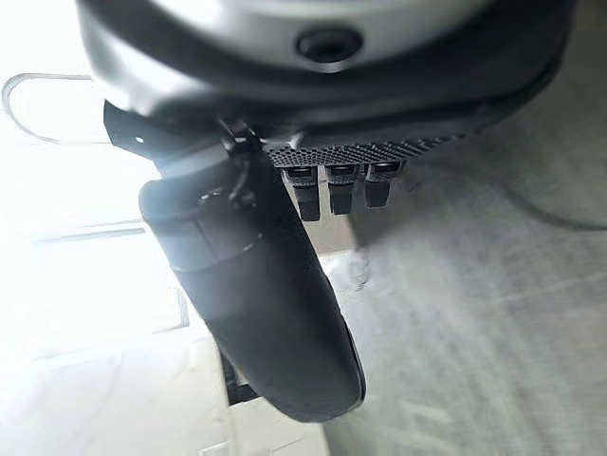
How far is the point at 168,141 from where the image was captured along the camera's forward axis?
58 millimetres

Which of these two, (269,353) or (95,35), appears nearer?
(95,35)

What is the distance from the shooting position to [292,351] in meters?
0.07

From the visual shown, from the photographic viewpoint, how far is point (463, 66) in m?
0.05

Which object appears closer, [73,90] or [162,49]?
[162,49]

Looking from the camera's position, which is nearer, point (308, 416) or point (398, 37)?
point (398, 37)

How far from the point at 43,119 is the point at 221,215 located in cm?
105.8

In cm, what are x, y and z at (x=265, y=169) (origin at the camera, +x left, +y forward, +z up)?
(0.9, 6.4, 1.6)

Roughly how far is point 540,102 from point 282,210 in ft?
2.52

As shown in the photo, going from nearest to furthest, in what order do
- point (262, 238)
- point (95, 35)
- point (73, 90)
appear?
point (95, 35) < point (262, 238) < point (73, 90)

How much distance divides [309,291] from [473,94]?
2.11 inches

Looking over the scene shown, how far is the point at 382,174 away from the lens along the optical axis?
0.443ft

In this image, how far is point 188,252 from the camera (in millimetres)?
63

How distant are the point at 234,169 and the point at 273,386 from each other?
0.06 m

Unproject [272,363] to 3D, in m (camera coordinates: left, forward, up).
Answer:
(0.008, 0.074, -0.032)

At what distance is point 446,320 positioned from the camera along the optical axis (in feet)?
3.01

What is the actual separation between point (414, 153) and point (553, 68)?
0.03m

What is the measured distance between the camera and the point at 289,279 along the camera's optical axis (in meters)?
0.07

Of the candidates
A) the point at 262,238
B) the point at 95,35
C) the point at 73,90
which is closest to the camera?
the point at 95,35

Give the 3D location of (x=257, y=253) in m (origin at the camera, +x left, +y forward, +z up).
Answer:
(0.010, 0.065, -0.003)

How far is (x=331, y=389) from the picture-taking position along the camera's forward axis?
0.257ft

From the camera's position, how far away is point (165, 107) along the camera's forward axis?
0.05 meters
